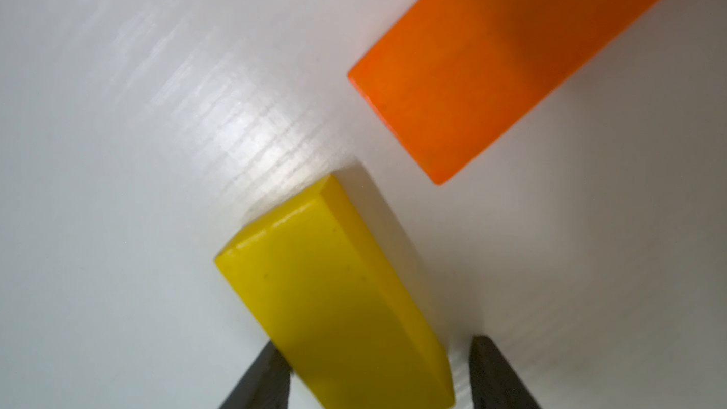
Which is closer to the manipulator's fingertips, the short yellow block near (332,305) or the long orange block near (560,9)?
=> Closest is the short yellow block.
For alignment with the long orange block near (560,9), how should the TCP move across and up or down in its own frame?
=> You'd move 0.034 m right and 0.084 m up.
